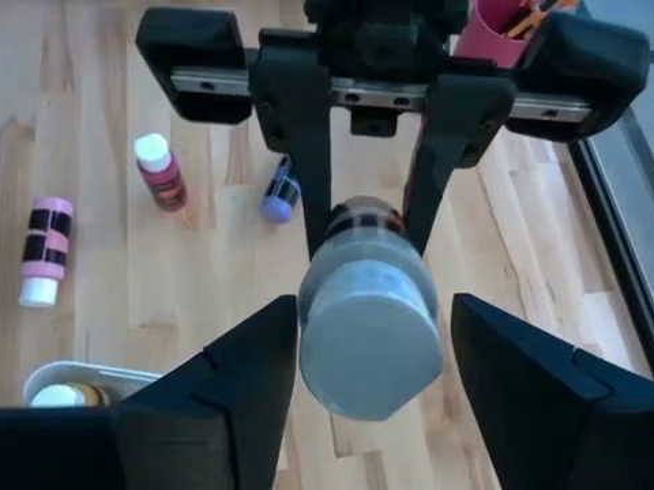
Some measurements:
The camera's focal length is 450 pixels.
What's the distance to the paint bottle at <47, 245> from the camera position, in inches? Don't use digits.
Sixteen inches
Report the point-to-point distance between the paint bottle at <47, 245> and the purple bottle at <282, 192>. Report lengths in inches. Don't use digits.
Nine inches
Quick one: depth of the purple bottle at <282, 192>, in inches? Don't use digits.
Eighteen inches
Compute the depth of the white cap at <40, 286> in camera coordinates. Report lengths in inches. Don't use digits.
Fifteen inches
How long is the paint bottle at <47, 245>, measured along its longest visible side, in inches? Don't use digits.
Four inches
